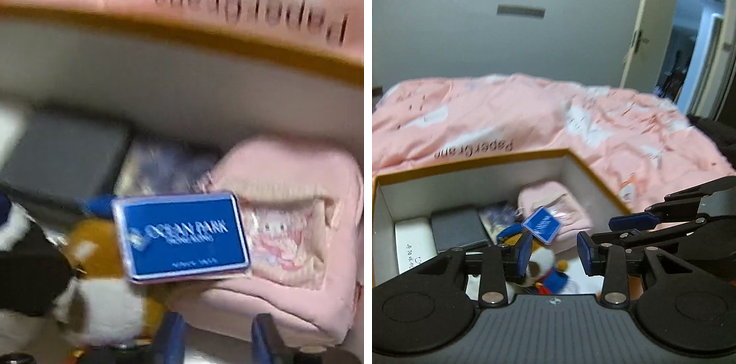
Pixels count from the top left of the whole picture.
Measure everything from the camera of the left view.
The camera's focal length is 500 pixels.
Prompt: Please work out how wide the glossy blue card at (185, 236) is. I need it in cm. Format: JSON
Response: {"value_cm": 3.9}

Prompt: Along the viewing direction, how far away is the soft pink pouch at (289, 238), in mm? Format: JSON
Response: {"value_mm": 248}

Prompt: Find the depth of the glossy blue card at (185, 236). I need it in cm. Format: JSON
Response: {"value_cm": 22.5}

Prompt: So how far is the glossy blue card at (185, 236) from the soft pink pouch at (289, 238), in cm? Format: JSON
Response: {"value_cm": 5.5}

